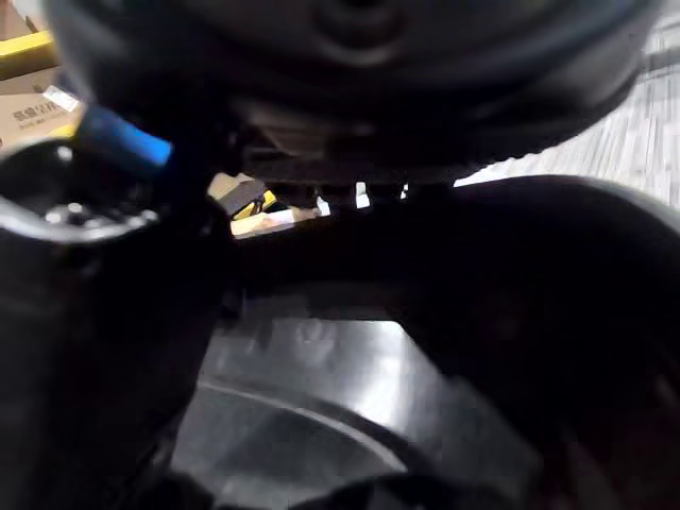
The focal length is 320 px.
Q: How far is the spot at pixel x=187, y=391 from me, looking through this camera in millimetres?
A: 72
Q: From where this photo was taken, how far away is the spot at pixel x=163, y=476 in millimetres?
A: 81
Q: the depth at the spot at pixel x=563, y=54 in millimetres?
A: 46
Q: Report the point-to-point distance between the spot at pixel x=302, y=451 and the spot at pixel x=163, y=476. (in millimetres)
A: 46
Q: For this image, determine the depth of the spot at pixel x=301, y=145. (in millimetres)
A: 62
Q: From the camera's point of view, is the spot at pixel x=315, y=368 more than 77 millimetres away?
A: Yes
